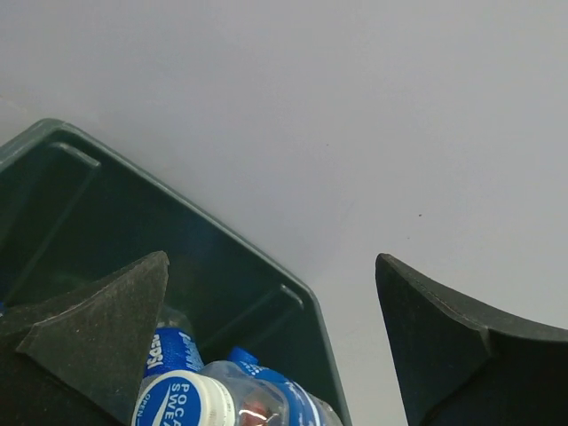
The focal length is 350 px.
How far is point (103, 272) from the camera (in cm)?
34.8
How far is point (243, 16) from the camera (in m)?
0.271
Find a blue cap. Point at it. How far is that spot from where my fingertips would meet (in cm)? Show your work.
Where the fingertips would meet: pixel (271, 261), depth ≈ 14.9 cm
Blue cap: pixel (240, 355), depth ≈ 36.1 cm
Ahead = object depth - fingertip depth = 36.1 - 14.9 = 21.2 cm
Right of the fingertips ≈ -4.2 cm
Down from the fingertips ≈ 12.5 cm
Distance = √(ahead² + right² + down²) = √(21.2² + (-4.2)² + 12.5²) = 25.0 cm
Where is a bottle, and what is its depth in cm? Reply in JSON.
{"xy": [229, 394], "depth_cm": 26.3}
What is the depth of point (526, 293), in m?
0.449
